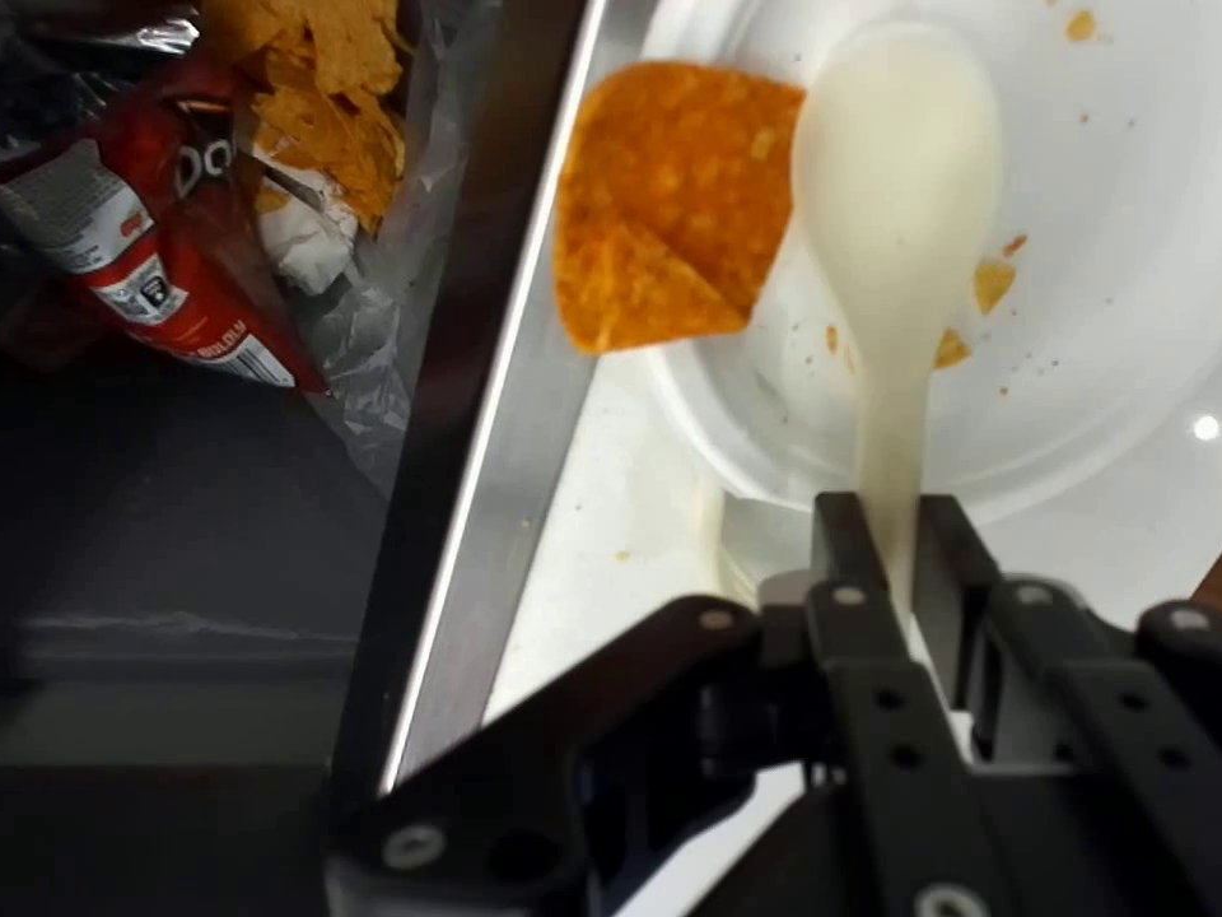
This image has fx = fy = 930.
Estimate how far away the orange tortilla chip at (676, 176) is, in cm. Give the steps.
Physical span: about 4.7 cm
Edge pixels: (658, 342), (689, 63)
Apparent span = sqrt((689 - 658)^2 + (342 - 63)^2) = 281 px
Depth = focal length * physical span / apparent span = 930 * 4.7 / 281 = 15.6 cm
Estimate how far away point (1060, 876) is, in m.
0.083
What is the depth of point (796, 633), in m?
0.128
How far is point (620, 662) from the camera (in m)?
0.111
